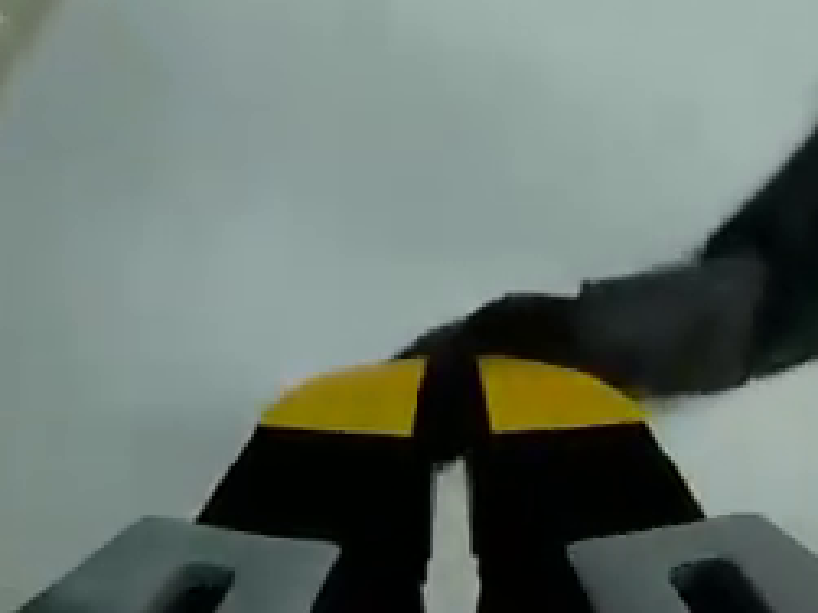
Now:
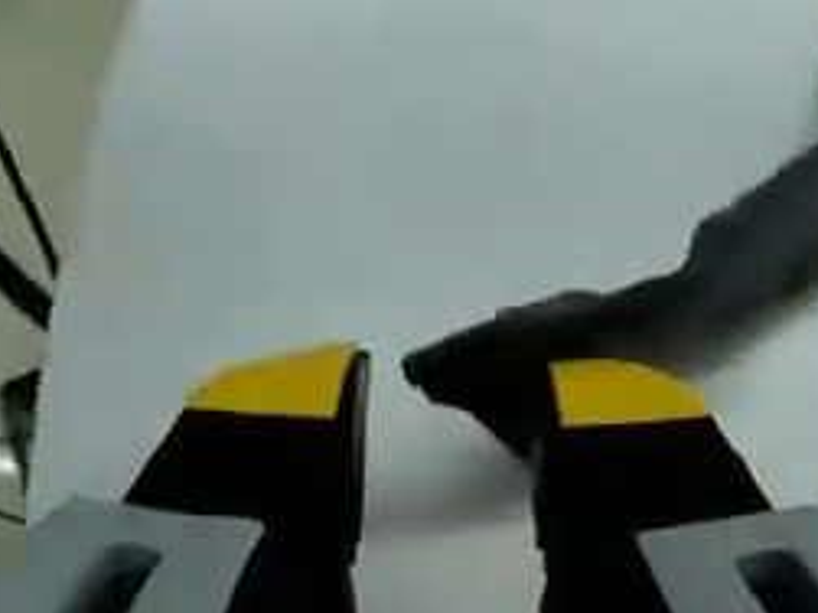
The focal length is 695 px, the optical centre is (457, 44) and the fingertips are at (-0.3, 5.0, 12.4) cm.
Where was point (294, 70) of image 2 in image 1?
[257, 24]
